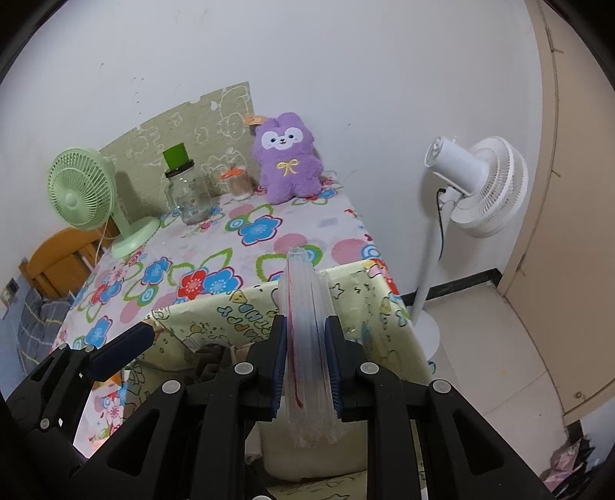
Of the point at (276, 318) and the point at (442, 202), the one with the larger depth is the point at (442, 202).
Between the point at (330, 124) and the point at (276, 318), the distance is 55.9 centimeters.
Out of the point at (375, 280) and the point at (396, 170), the one further from the camera is the point at (396, 170).
Measured point to point, the point at (442, 202) and the point at (203, 237) are 57.1 centimeters apart.
The point at (330, 124) appears at a camera distance of 52.1 centimeters.
The real-world distance between the point at (375, 280) and the point at (187, 353) is approximately 17.8 centimeters.
